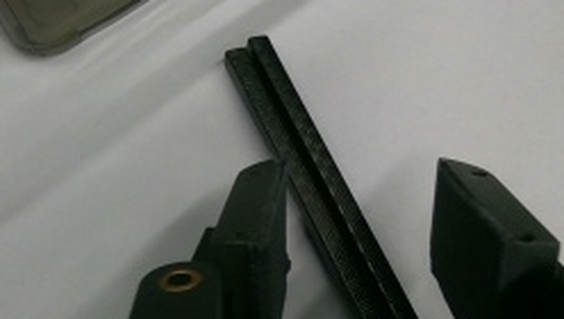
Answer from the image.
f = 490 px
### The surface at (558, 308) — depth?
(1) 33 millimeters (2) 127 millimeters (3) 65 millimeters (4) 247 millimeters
(3)

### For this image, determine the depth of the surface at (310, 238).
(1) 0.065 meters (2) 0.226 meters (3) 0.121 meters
(3)

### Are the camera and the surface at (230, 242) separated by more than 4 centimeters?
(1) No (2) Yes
(2)

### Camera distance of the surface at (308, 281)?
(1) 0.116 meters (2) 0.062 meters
(1)

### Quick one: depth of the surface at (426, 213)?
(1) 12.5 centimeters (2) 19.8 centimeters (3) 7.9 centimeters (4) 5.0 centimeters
(1)

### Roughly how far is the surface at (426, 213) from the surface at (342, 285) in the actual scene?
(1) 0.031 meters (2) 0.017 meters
(1)

